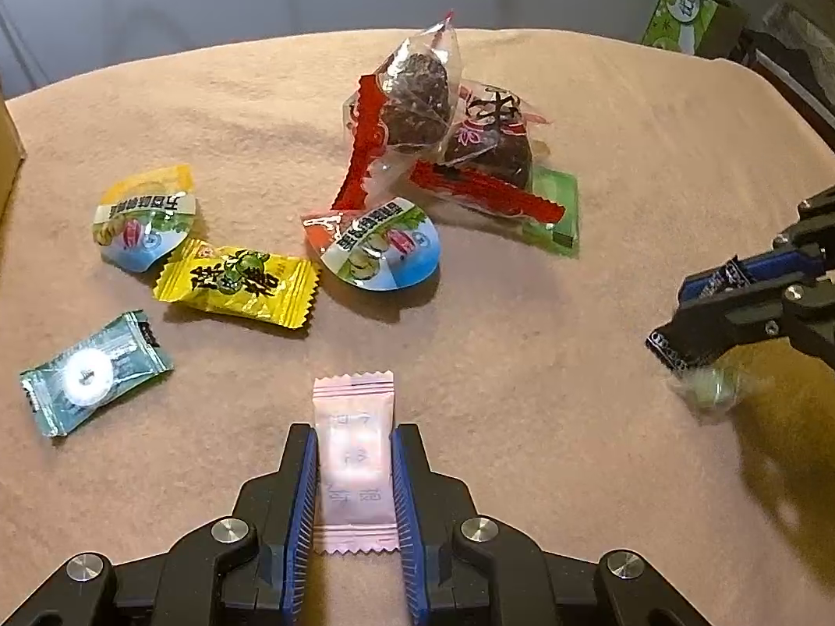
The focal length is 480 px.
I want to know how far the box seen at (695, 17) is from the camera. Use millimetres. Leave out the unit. 562
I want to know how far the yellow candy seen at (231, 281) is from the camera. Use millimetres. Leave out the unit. 140
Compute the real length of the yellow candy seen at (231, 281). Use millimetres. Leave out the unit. 47
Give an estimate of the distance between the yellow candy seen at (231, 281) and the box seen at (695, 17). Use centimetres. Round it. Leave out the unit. 93
